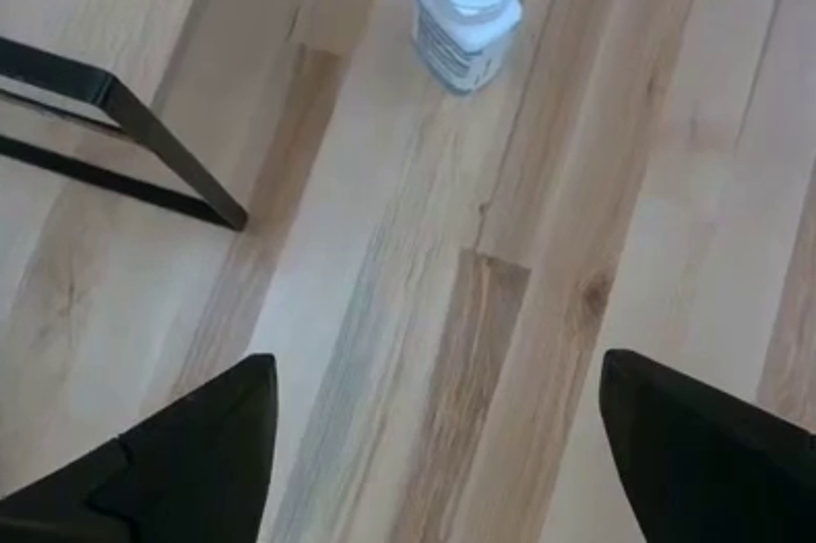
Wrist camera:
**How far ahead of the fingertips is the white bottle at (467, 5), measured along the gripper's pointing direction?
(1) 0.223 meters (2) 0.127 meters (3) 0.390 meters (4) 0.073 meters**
1

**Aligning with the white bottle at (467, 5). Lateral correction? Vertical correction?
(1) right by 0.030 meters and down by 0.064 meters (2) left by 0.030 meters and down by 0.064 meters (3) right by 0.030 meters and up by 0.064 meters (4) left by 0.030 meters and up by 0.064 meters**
3

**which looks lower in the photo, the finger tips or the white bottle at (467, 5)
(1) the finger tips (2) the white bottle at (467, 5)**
1

